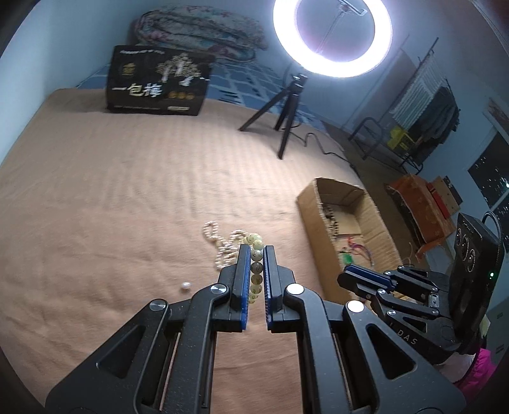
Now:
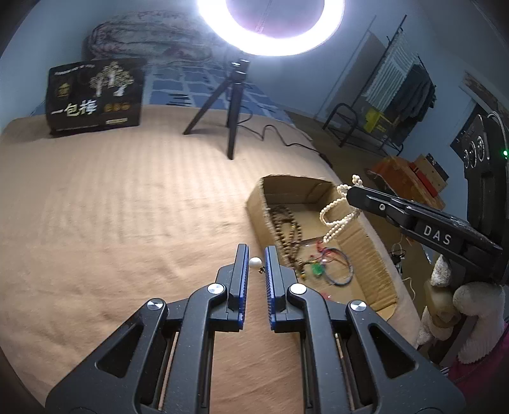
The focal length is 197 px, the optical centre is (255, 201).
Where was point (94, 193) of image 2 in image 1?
[164, 170]
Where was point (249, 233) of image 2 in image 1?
[299, 223]
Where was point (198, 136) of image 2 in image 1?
[253, 135]
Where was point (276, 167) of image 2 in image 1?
[317, 171]
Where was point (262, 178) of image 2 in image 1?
[316, 179]
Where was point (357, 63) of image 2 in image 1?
[387, 79]
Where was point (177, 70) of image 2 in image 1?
[221, 67]
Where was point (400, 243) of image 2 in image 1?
[409, 258]
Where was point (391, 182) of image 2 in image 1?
[407, 200]
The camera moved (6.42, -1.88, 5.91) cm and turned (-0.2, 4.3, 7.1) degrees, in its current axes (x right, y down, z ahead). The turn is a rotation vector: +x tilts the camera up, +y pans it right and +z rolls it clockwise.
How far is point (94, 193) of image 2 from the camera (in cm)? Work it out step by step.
Match in image 1: (164, 170)
Lens distortion: too large to triangulate
Depth ≈ 21.7 cm
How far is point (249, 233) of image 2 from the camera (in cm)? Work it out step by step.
Match in image 1: (299, 223)
Lens distortion: small
Without the rotation = (299, 223) rotated by (0.2, -4.3, -7.1) degrees = (286, 217)
Disparity in x = 286 - 249 = 37 px
Pixels from centre = 286 - 255 = 31 px
Depth = (focal length × move right - pixels from centre × move ahead) / disparity = (197 × 6.42 - 31 × 5.91) / 37 = (1264.74 - 183.21) / 37 = 1081.53 / 37 = 29.2 cm
